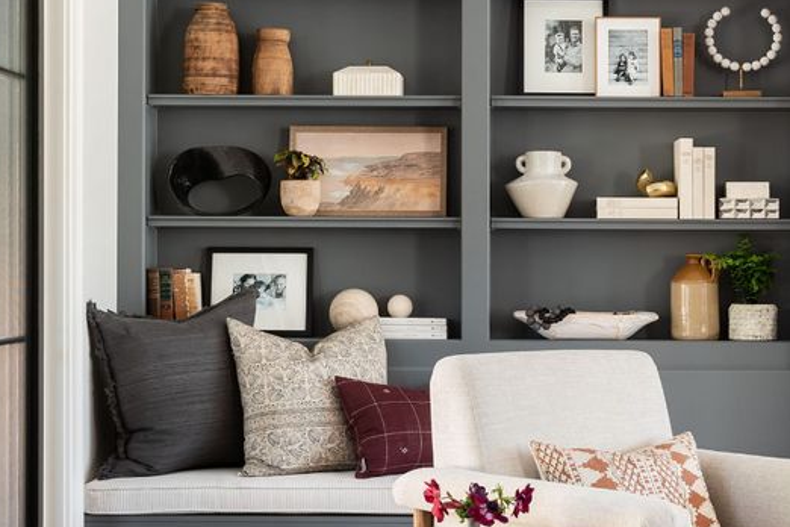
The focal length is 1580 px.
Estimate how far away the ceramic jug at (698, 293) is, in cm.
497.7
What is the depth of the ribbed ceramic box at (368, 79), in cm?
500.4
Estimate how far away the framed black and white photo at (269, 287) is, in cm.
508.6
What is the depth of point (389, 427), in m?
4.523
